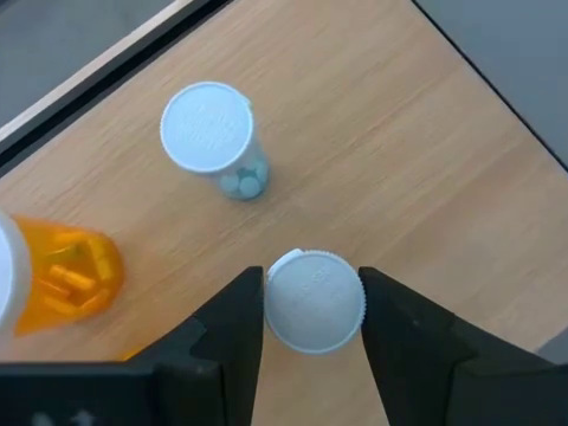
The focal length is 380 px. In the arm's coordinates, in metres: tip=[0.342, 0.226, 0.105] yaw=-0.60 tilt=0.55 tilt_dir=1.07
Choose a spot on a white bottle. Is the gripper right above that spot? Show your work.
White bottle: at (210, 134)
Going straight down, the gripper lands at: (312, 283)
Offset right in the image ≈ -0.027 m
Offset up in the image ≈ 0.039 m
Image right, in the arm's axes = (cos(yaw), sin(yaw)) = (cos(-0.60), sin(-0.60)) = (0.825, -0.565)
Image up, in the arm's axes = (-sin(yaw), cos(yaw)) = (0.565, 0.825)
Move = offset right · image right + offset up · image up = -0.027 · (0.825, -0.565) + 0.039 · (0.565, 0.825) = (0.000, 0.047) m
Goal = tip + move = (0.342, 0.226) + (0.000, 0.047) = (0.342, 0.273) m
Distance to move = √(0.000² + 0.047²) = 0.047 m
Lined up (within 0.02 m)? 0.047 ≥ 0.02, so no
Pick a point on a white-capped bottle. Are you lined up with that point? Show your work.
White-capped bottle: at (311, 301)
Going straight down, the gripper lands at: (312, 283)
Offset right in the image ≈ 0.000 m
Offset up in the image ≈ -0.005 m
Image right, in the arm's axes = (cos(yaw), sin(yaw)) = (cos(-0.60), sin(-0.60)) = (0.825, -0.565)
Image up, in the arm's axes = (-sin(yaw), cos(yaw)) = (0.565, 0.825)
Move = offset right · image right + offset up · image up = 0.000 · (0.825, -0.565) + (-0.005) · (0.565, 0.825) = (-0.003, -0.004) m
Goal = tip + move = (0.342, 0.226) + (-0.003, -0.004) = (0.339, 0.222) m
Distance to move = √((-0.003)² + (-0.004)²) = 0.005 m
Lined up (within 0.02 m)? 0.005 < 0.02, so yes
